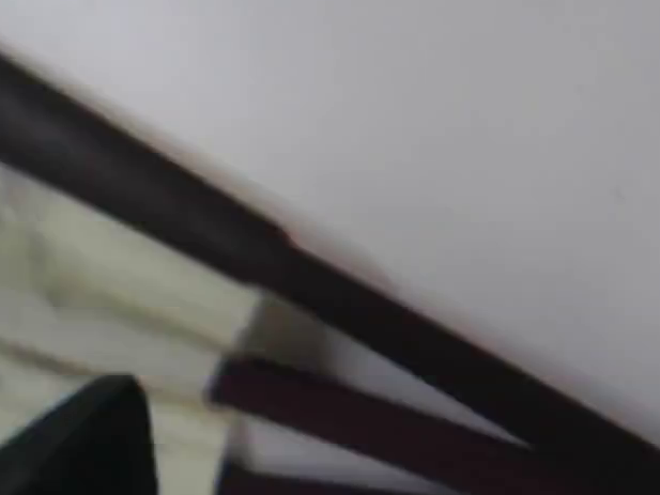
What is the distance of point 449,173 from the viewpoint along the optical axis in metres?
0.174

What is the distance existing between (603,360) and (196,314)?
0.075 m

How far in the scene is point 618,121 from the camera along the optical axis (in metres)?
0.165

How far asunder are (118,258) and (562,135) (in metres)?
0.085

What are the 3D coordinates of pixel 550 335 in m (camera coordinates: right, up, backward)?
(0.039, -0.016, -0.170)

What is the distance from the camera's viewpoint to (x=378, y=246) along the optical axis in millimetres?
177

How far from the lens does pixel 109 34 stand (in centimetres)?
18.9

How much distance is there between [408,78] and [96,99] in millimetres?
60

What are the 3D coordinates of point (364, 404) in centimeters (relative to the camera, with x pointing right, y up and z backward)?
(0.6, -2.8, -17.7)

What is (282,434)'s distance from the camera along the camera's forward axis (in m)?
0.179

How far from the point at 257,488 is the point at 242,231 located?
1.82 inches

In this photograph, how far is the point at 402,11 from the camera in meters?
0.176

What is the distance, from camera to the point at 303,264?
179mm

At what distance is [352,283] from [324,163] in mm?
23

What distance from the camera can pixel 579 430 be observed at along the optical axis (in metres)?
0.168

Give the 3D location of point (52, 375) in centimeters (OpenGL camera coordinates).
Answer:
(-5.2, -2.4, -19.1)

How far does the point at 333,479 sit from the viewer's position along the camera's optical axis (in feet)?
0.577

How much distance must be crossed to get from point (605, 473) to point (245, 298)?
7.1 centimetres
